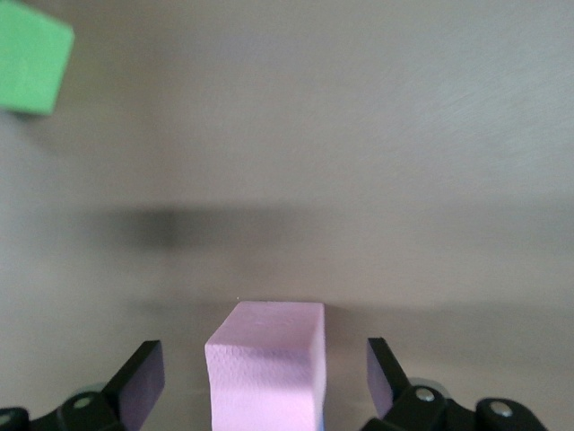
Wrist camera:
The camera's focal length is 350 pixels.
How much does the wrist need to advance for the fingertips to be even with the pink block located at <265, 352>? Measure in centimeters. 0.9 cm.
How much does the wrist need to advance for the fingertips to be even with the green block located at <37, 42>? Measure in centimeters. 8.7 cm.
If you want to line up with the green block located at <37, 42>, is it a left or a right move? Left.
